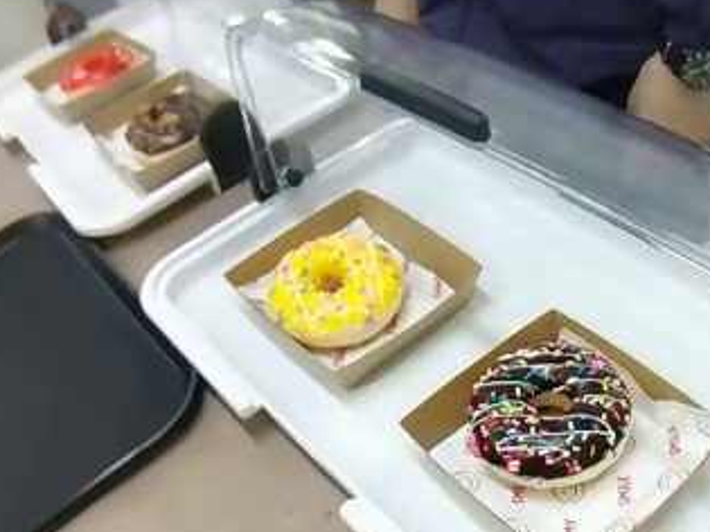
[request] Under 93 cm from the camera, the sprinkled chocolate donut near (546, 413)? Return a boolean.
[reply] True
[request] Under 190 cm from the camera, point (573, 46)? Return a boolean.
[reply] True
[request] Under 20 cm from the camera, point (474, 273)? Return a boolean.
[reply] False
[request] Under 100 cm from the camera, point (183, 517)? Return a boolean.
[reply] True
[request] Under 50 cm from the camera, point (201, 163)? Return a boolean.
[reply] False
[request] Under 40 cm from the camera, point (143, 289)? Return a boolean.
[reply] False
